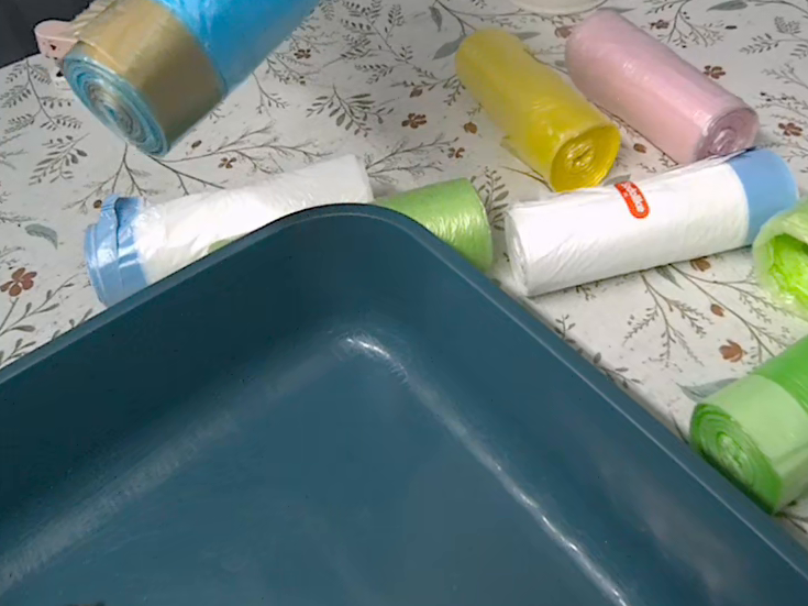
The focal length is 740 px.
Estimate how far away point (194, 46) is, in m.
0.25
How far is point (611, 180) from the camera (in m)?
0.45
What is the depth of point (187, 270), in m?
0.30
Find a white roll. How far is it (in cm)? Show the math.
Position in the image: (626, 227)
Endpoints: (508, 254), (793, 188)
Apparent size = √((793 − 508)² + (254 − 188)²) = 293 px
True size ≈ 14.9 cm
Depth = focal length × true size / apparent size = 740 × 14.9 / 293 = 37.6 cm
